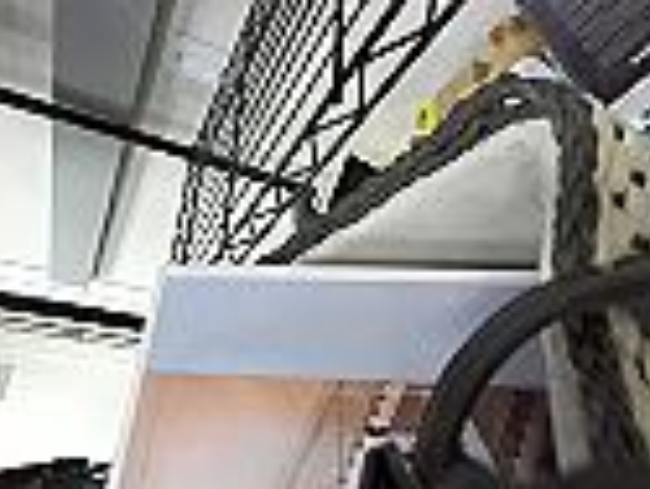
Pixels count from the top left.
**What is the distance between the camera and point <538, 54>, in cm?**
49.1cm

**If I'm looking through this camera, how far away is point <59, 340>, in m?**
2.453m

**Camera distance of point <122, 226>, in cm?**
118.4cm

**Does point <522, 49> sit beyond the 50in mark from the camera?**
no

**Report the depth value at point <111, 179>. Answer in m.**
0.940m

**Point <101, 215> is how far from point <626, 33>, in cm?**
105.1cm

